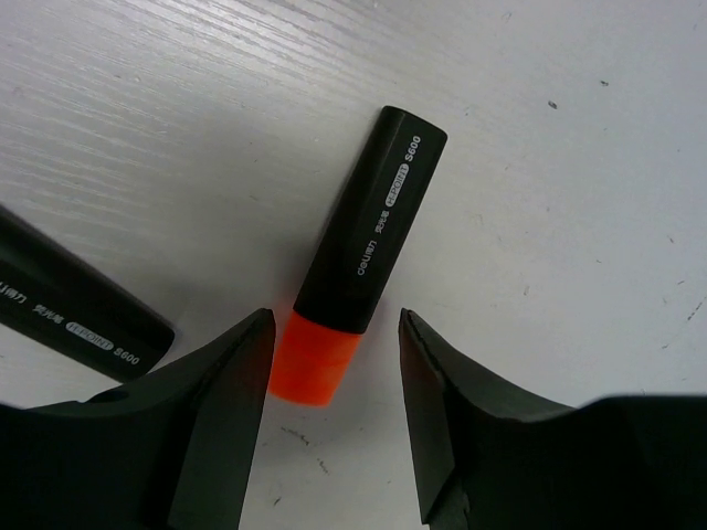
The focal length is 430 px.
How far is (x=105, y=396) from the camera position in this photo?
7.6 centimetres

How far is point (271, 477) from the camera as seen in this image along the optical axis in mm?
184

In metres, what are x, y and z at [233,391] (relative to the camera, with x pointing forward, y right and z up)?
(0.101, -0.028, -0.028)

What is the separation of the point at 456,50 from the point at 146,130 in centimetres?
9.8

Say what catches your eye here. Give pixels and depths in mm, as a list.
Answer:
- orange-capped marker (370, 236): 139 mm

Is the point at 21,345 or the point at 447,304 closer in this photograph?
the point at 21,345

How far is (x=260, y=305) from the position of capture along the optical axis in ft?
0.501

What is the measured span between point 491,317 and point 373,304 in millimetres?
62

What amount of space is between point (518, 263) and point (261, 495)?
0.147 metres

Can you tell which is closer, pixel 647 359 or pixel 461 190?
pixel 461 190

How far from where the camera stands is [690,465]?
31 millimetres

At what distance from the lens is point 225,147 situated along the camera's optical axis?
13.0 centimetres

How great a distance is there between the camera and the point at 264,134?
132 millimetres

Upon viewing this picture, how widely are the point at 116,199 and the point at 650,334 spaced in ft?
0.794

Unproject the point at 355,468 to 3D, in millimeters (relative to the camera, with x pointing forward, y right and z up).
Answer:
(195, 1, -89)

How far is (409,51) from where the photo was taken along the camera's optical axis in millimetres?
134

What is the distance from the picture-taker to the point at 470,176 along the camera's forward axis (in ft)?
0.511

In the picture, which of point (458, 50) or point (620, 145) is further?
point (620, 145)
